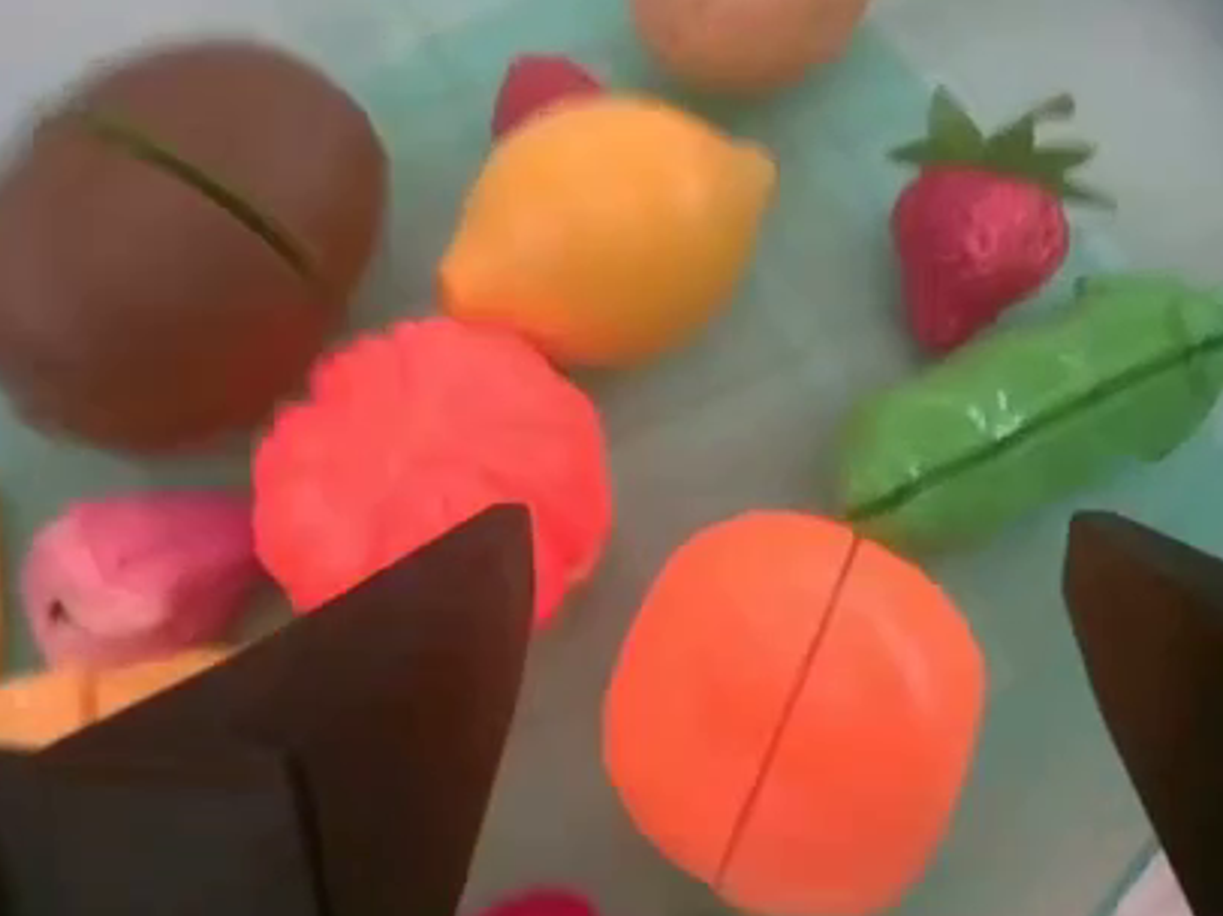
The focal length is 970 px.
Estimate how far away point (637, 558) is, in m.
0.172
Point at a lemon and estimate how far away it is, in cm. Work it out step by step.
Location: (619, 200)
Edges: (480, 175), (735, 284)
Size in pixels = sqrt((735 - 480)^2 + (284 - 175)^2) = 277 px
Physical size: about 4.5 cm
Distance = focal length * physical size / size in pixels = 970 * 4.5 / 277 = 15.8 cm
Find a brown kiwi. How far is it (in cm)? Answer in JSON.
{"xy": [161, 251], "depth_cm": 12.6}
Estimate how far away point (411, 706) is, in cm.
7.3
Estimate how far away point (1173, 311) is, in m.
0.173
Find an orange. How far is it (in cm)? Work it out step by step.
Location: (790, 718)
Edges: (711, 882), (880, 546)
Size in pixels = sqrt((880 - 711)^2 + (882 - 546)^2) = 376 px
Physical size: about 4.7 cm
Distance = focal length * physical size / size in pixels = 970 * 4.7 / 376 = 12.1 cm
